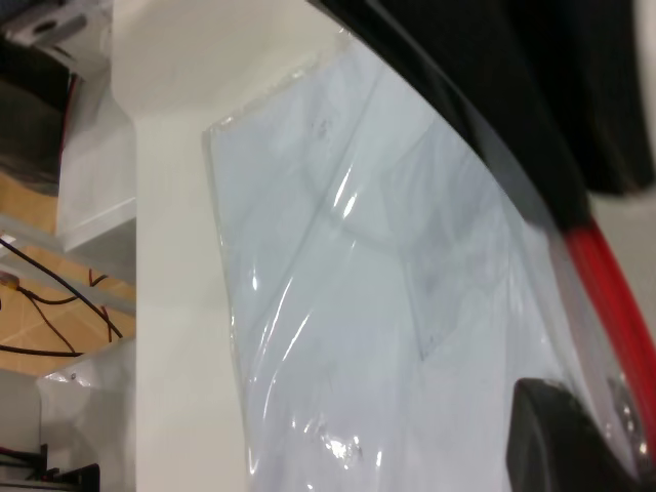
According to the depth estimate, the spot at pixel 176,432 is 321 mm from the camera.
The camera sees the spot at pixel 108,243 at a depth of 977 mm.
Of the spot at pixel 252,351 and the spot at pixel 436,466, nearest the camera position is the spot at pixel 436,466.
